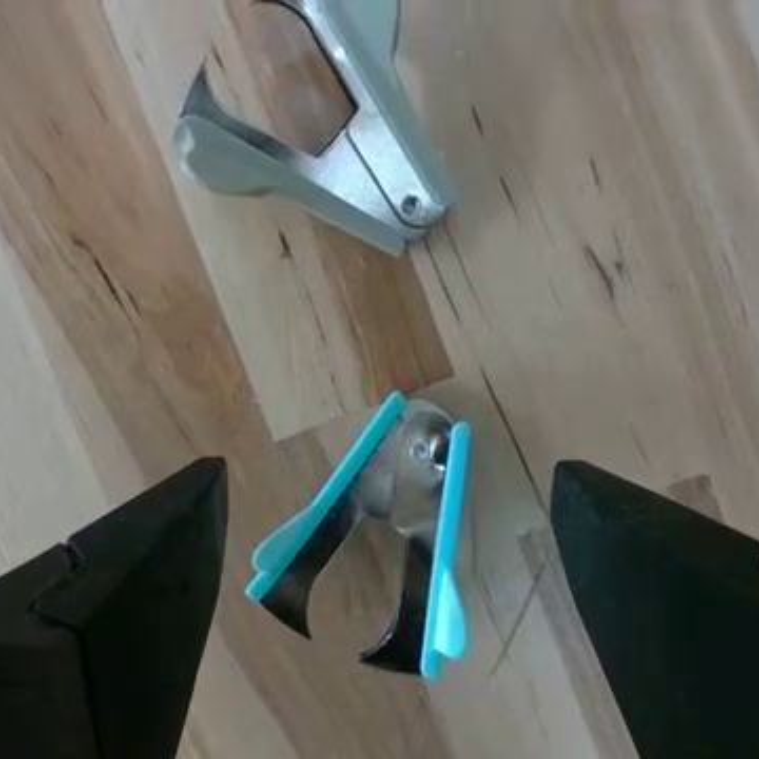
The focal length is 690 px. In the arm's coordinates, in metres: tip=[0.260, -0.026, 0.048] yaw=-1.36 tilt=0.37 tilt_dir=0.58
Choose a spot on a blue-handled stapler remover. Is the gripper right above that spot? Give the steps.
Blue-handled stapler remover: pixel (397, 481)
Going straight down, the gripper lands at: (405, 477)
Offset right in the image ≈ -0.002 m
Offset up in the image ≈ -0.001 m
Image right, in the arm's axes = (cos(yaw), sin(yaw)) = (cos(-1.36), sin(-1.36)) = (0.209, -0.978)
Image up, in the arm's axes = (-sin(yaw), cos(yaw)) = (0.978, 0.209)
Move = offset right × image right + offset up × image up = -0.002 × (0.209, -0.978) + (-0.001) × (0.978, 0.209) = (-0.001, 0.002) m
Target = tip + move = (0.260, -0.026) + (-0.001, 0.002) = (0.259, -0.024) m
Distance to move = √((-0.001)² + 0.002²) = 0.002 m
Lined up (within 0.02 m)? 0.002 < 0.02, so yes
